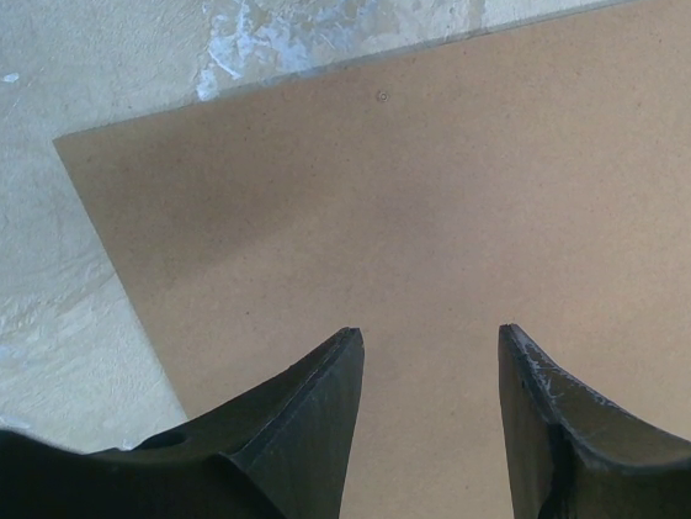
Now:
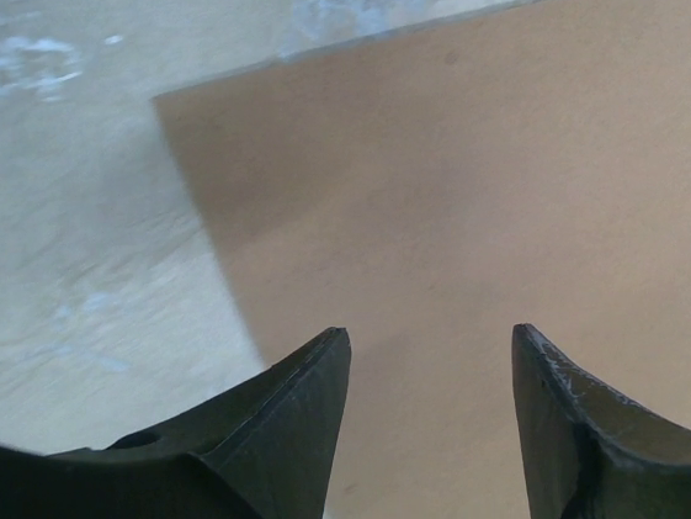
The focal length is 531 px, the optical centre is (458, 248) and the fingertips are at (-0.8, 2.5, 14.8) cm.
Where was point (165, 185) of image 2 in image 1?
[75, 229]
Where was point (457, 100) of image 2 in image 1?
[391, 138]
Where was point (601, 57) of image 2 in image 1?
[540, 93]
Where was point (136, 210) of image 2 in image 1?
[41, 255]
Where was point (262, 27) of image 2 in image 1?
[179, 65]
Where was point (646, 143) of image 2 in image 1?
[590, 178]
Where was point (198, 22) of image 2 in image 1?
[108, 60]
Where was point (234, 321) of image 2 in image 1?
[154, 370]
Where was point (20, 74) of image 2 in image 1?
out of view
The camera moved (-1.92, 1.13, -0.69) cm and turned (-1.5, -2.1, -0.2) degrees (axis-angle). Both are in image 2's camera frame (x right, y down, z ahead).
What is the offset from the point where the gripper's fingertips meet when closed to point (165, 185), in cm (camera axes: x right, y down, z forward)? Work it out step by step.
In image 1: (75, 229)
Lens distortion: small
Without the rotation = (75, 229) rotated by (1.5, 2.1, 0.2) degrees = (103, 214)
Shift in x = 103 − 165 = -62 px
Pixels from centre = 103 − 458 = -355 px
Depth = (focal length × move right − pixels from centre × move ahead) / shift = (531 × (-1.92) − (-355) × (-0.69)) / (-62) = (-1019.52 − 244.95) / (-62) = -1264.47 / (-62) = 20.4 cm
Right of the camera = (x − centre x) × depth / focal length = (165 − 458) × 20.4 / 531 = -11.3 cm
Down from the camera = (y − centre y) × depth / focal length = (185 − 248) × 20.4 / 531 = -2.4 cm
From the fingertips = (right, down, depth) − fingertips = (-11.3, -2.4, 20.4) − (-0.8, 2.5, 14.8) = (-10.5, -4.9, 5.6) cm
If I closed now, would that point be between the fingertips? no
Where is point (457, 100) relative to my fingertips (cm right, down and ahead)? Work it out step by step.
In image 1: (391, 138)
Lens distortion: small
Without the rotation = (391, 138) rotated by (1.5, 2.1, 0.2) degrees = (411, 124)
Shift in x = 411 − 457 = -46 px
Pixels from centre = 411 − 458 = -47 px
Depth = (focal length × move right − pixels from centre × move ahead) / shift = (531 × (-1.92) − (-47) × (-0.69)) / (-46) = (-1019.52 − 32.43) / (-46) = -1051.95 / (-46) = 22.9 cm
Right of the camera = (x − centre x) × depth / focal length = (457 − 458) × 22.9 / 531 = 0.0 cm
Down from the camera = (y − centre y) × depth / focal length = (100 − 248) × 22.9 / 531 = -6.4 cm
From the fingertips = (right, down, depth) − fingertips = (0.0, -6.4, 22.9) − (-0.8, 2.5, 14.8) = (0.8, -8.9, 8.1) cm
If I closed now, would that point be between the fingertips? no
